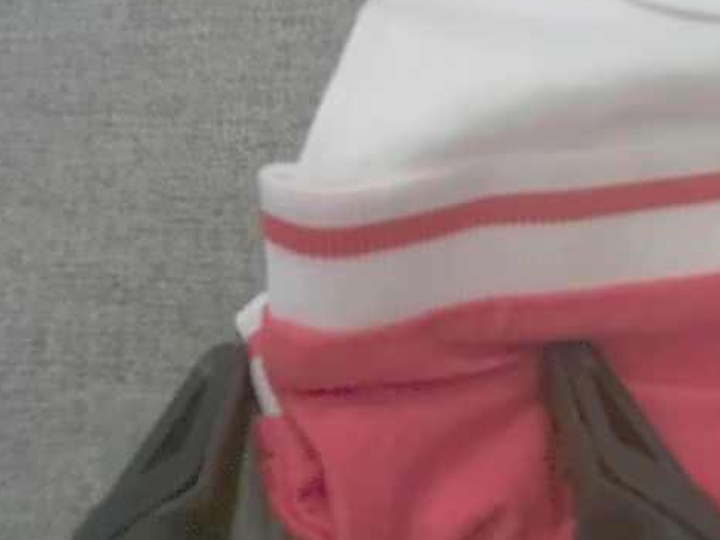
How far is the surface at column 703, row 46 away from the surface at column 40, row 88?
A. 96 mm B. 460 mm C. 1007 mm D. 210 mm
A
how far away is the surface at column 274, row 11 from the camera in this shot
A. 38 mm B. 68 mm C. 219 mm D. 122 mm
D
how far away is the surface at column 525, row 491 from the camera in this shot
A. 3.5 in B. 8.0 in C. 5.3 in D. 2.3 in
A
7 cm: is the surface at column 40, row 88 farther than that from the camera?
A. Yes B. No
A
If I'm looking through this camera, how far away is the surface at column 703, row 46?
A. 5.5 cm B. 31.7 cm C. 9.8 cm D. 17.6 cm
C
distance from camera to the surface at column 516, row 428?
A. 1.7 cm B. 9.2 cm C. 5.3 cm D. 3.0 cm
B
